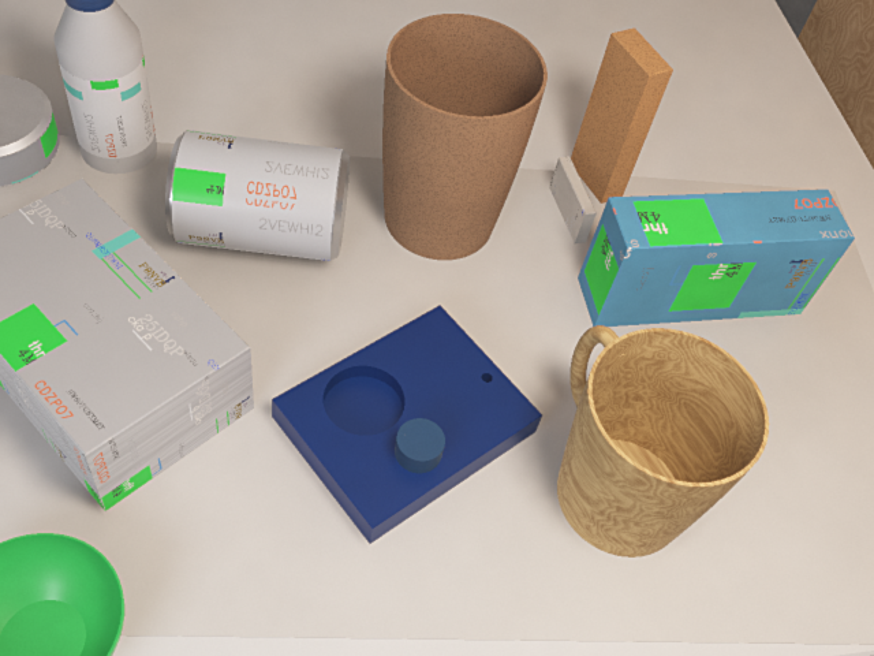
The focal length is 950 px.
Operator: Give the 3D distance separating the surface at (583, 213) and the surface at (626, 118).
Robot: 71 mm.
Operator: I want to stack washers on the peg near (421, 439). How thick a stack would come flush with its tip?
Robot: 15 mm.
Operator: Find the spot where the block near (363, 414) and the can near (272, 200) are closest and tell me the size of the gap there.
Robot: 67 mm.
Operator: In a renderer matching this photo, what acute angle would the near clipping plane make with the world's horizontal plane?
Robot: 37°.
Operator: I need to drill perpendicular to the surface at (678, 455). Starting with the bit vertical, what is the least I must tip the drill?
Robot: 84°.
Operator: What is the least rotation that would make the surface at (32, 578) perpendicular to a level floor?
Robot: 47°.
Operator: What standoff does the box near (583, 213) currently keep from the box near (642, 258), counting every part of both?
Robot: 31 mm.
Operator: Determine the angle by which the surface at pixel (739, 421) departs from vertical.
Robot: 3°.
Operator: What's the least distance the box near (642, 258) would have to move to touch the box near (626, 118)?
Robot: 69 mm.
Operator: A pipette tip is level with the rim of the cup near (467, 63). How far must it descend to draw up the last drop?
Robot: 136 mm.
